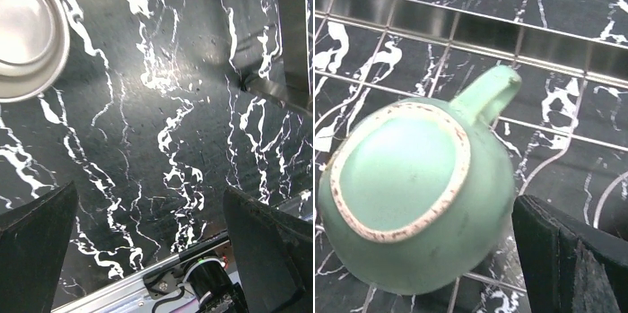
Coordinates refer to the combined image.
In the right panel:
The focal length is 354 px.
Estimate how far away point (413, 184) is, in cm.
11.9
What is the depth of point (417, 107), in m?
0.127
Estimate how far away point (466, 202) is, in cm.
12.1
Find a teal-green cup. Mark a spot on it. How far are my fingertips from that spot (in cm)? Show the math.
Where the fingertips would meet: at (411, 200), depth ≈ 14.9 cm
Teal-green cup: at (413, 198), depth ≈ 11.7 cm
Ahead = object depth - fingertip depth = 11.7 - 14.9 = -3.2 cm
Right of the fingertips ≈ 0.2 cm
Down from the fingertips ≈ -0.4 cm
Total distance = √(ahead² + right² + down²) = √((-3.2)² + 0.2² + (-0.4)²) = 3.2 cm
